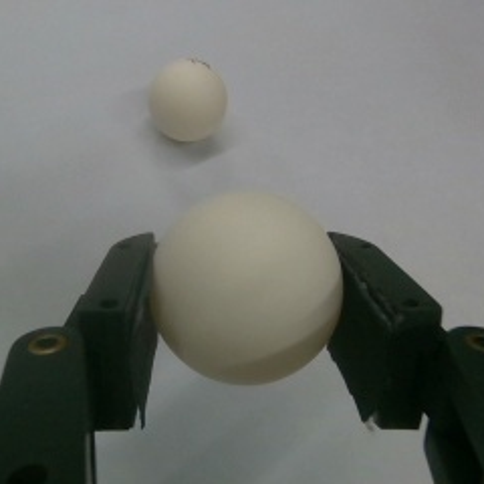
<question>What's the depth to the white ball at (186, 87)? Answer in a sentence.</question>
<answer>Measured from the camera, the white ball at (186, 87) is 20 centimetres away.</answer>
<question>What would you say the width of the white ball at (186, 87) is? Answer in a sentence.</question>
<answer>The white ball at (186, 87) is roughly 4 centimetres across.</answer>
